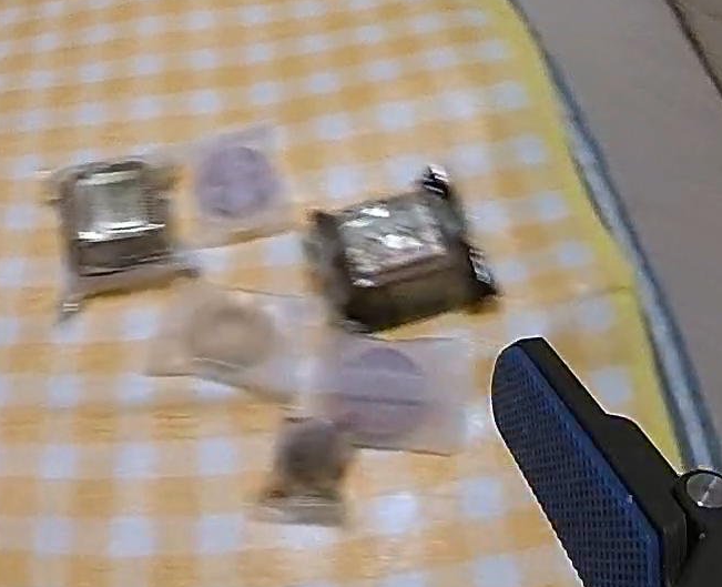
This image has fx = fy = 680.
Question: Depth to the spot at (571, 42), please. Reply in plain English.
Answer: I'd estimate 474 mm.

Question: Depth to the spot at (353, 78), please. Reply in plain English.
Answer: I'd estimate 428 mm.

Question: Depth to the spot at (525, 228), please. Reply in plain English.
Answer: I'd estimate 379 mm.

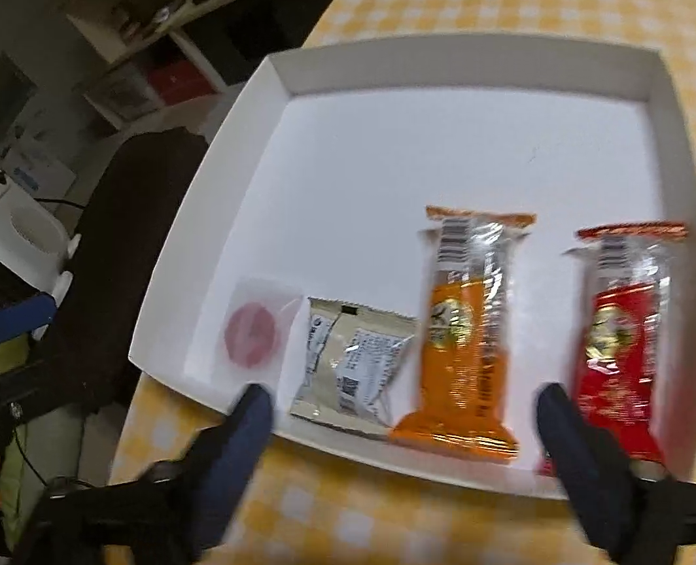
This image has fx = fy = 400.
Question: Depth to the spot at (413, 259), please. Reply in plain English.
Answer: I'd estimate 239 mm.

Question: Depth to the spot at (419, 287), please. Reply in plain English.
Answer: I'd estimate 230 mm.

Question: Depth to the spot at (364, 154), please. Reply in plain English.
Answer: I'd estimate 286 mm.

